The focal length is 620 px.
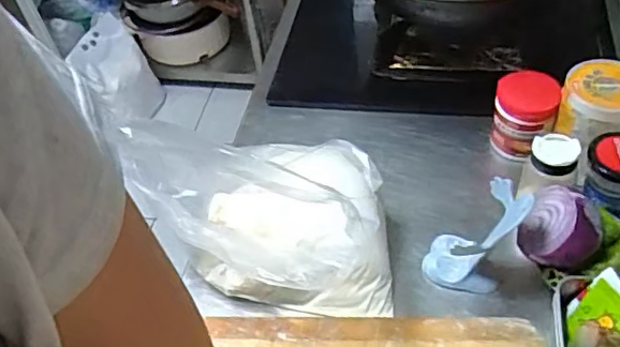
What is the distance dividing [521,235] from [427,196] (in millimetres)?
150

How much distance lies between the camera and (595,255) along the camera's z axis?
0.587 m

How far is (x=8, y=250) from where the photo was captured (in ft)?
0.665

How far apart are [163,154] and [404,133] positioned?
1.154 ft

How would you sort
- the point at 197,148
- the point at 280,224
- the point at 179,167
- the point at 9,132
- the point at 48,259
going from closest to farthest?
the point at 9,132, the point at 48,259, the point at 197,148, the point at 179,167, the point at 280,224

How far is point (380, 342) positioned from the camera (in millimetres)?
581

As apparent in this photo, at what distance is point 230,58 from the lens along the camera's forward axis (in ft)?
6.619

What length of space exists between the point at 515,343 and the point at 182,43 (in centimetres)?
167.7

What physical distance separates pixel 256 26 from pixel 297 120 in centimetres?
120.9

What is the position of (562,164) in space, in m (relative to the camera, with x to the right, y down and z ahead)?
(0.256, -0.009, 0.622)

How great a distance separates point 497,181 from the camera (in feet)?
2.006

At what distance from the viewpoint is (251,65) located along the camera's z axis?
78.99 inches

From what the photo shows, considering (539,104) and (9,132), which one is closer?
(9,132)

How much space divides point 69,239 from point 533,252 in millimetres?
470

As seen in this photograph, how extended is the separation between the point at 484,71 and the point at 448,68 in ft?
0.160

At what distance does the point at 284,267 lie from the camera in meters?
0.540

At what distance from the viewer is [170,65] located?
6.886 feet

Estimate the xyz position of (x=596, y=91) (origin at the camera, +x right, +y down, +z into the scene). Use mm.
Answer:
(301, -86, 643)

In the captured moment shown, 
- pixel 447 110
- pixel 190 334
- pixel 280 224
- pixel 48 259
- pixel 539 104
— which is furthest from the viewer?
pixel 447 110

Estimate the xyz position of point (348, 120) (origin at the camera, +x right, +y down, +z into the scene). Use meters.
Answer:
(0.051, -0.071, 0.826)

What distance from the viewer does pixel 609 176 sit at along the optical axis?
0.620 meters

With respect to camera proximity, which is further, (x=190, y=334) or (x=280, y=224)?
(x=280, y=224)
